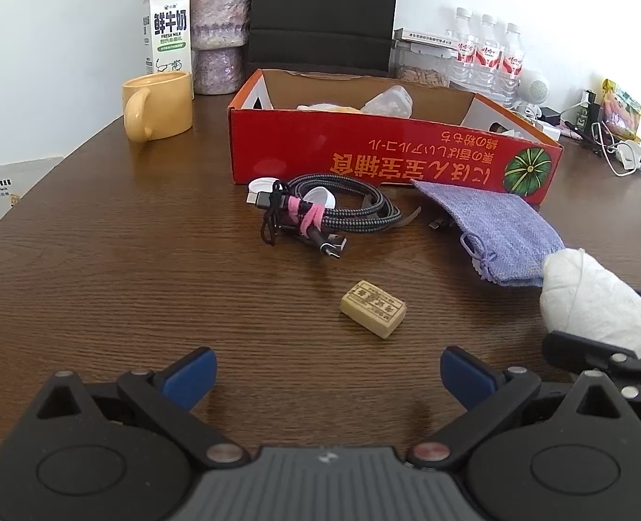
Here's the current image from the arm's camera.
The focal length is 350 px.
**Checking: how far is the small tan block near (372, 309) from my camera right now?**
The small tan block near (372, 309) appears at a camera distance of 18.4 centimeters.

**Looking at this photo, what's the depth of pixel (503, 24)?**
The depth of pixel (503, 24) is 57.0 centimeters.

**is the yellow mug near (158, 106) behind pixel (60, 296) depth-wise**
yes

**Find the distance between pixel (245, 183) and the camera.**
Along the camera's viewing axis, pixel (245, 183) is 30.6 centimeters out.

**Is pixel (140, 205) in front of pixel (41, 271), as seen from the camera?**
no

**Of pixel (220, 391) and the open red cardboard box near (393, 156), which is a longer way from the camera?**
When pixel (220, 391) and the open red cardboard box near (393, 156) are compared by camera distance, the farther is the open red cardboard box near (393, 156).

